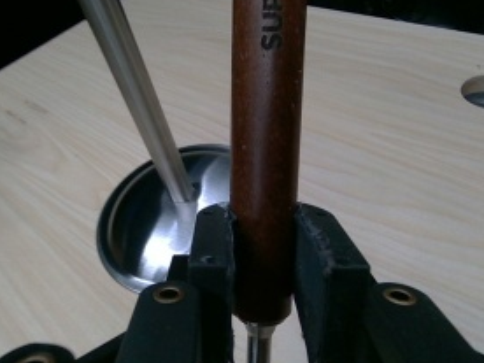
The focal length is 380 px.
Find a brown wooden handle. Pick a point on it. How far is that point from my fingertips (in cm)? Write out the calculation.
Where the fingertips would meet: at (254, 227), depth ~ 11.2 cm
Brown wooden handle: at (269, 16), depth ~ 7.6 cm
Ahead = object depth - fingertip depth = 7.6 - 11.2 = -3.6 cm
Right of the fingertips ~ 0.0 cm
Down from the fingertips ~ -4.4 cm
Straight-line distance = sqrt(ahead**2 + right**2 + down**2) = sqrt((-3.6)**2 + 0.0**2 + (-4.4)**2) = 5.7 cm
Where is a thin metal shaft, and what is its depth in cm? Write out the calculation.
Location: (127, 71)
Edges: (127, 101), (154, 88)
Apparent span = sqrt((154 - 127)**2 + (101 - 88)**2) = 30 px
Real span ~ 1.7 cm
Distance = focal length * real span / apparent span = 380 * 1.7 / 30 = 21.5 cm
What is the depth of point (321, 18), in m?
0.44
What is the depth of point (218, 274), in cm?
6.8
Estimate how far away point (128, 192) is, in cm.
31.5
